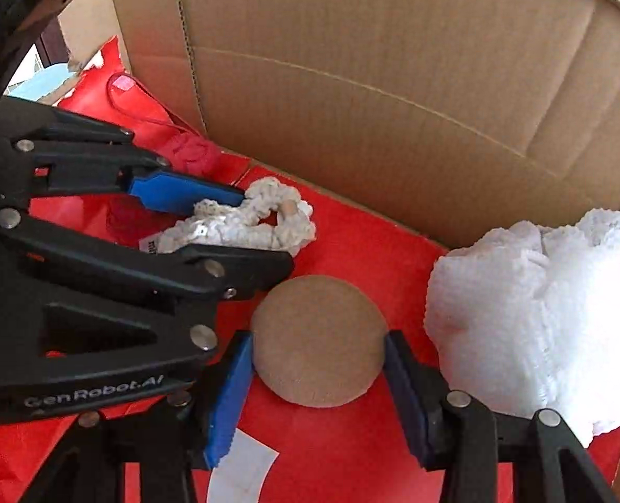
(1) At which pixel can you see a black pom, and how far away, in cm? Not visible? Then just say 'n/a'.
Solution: n/a
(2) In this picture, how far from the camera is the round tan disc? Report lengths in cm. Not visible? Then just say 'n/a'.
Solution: 11.4
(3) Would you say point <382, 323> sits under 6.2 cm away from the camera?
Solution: no
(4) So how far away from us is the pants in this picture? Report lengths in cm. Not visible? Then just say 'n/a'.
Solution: n/a
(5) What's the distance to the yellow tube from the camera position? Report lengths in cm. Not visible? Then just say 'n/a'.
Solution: n/a
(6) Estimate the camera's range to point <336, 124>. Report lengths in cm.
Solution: 13.0
